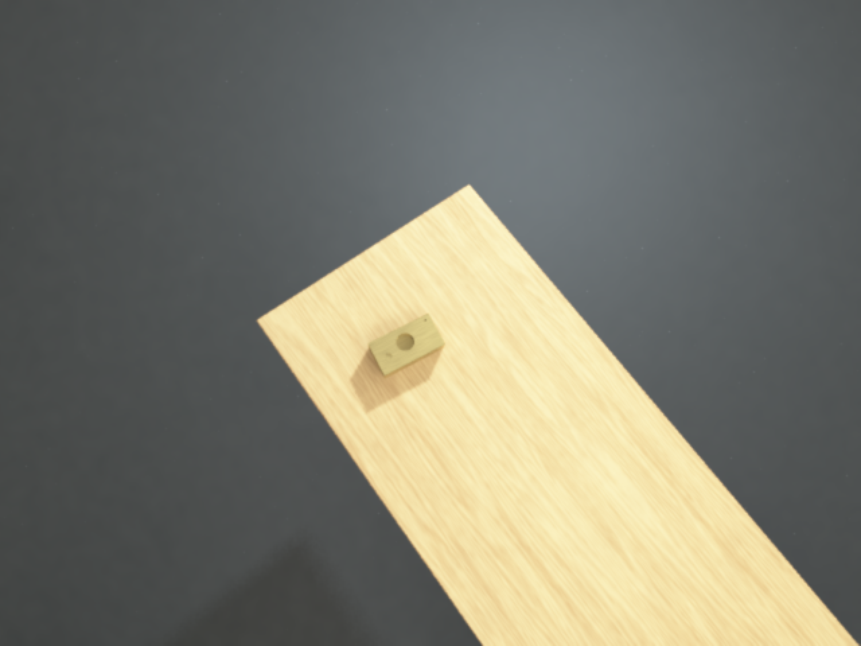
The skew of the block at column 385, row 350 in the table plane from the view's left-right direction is 29°.
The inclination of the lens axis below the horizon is 73°.
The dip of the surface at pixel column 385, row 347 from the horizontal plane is 1°.
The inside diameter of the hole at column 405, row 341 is 3.5 centimetres.
